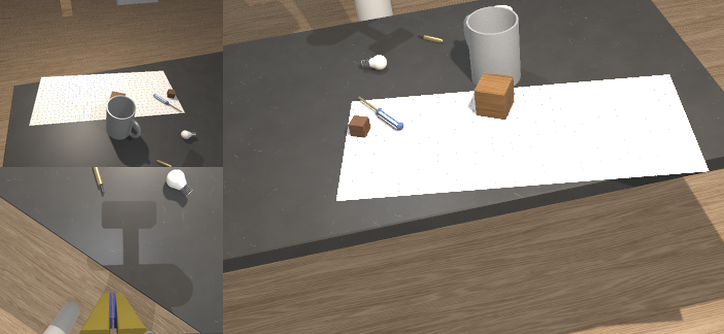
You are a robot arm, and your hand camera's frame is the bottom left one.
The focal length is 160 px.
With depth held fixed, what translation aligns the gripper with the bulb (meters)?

right: 0.098, up: 0.103

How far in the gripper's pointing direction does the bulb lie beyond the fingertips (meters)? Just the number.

0.130

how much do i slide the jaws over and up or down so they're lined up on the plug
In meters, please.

left: 0.020, up: 0.114

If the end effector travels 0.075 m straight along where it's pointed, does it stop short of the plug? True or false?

true

